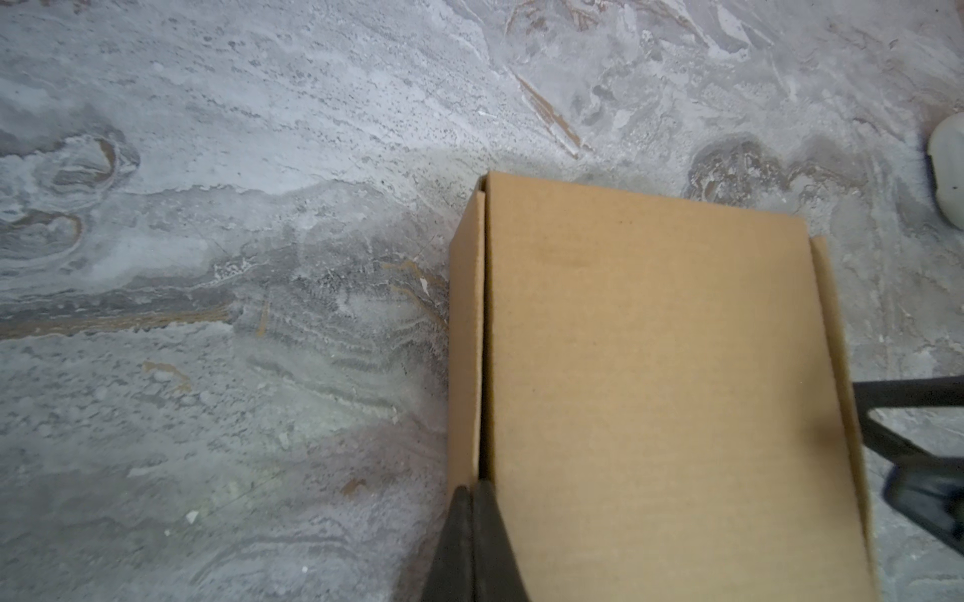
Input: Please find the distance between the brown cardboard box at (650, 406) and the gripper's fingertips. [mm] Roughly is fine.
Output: 66 millimeters in a straight line.
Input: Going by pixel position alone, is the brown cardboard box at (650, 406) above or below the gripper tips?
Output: In the image, the brown cardboard box at (650, 406) is above the gripper tips.
